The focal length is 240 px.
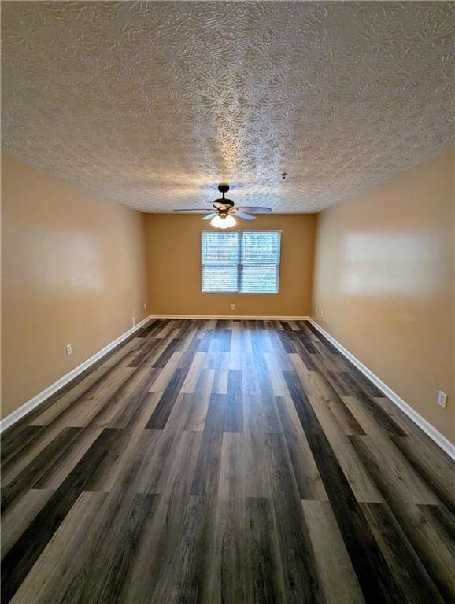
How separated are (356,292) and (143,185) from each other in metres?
3.29

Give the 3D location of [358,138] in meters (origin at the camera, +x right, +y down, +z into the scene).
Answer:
(0.99, -1.24, 1.85)

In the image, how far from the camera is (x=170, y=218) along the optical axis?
544 centimetres

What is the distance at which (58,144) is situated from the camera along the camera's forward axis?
6.38 feet

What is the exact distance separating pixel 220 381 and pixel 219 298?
9.70 feet

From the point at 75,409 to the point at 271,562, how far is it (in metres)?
2.16

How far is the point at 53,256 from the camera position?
2.74 m

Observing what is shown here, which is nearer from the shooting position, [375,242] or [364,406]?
[364,406]

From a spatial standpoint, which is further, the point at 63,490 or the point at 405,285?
the point at 405,285

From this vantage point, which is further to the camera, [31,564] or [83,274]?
[83,274]

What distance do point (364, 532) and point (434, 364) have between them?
1483 millimetres

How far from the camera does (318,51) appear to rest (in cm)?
105

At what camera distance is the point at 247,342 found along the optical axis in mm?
4371

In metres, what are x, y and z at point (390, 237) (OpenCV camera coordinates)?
(1.84, -0.74, 2.76)

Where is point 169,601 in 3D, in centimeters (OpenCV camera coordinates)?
(-26, 134, 109)

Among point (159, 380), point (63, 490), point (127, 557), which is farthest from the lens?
point (159, 380)

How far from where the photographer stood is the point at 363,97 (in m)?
1.36

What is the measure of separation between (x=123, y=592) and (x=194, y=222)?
5.35 metres

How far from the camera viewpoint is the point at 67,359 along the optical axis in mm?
3014

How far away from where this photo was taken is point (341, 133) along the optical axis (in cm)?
176

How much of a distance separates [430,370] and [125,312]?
4513mm

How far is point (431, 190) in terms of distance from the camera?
217cm

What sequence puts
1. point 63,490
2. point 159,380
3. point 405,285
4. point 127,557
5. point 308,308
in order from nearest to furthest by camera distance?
point 127,557 → point 63,490 → point 405,285 → point 159,380 → point 308,308
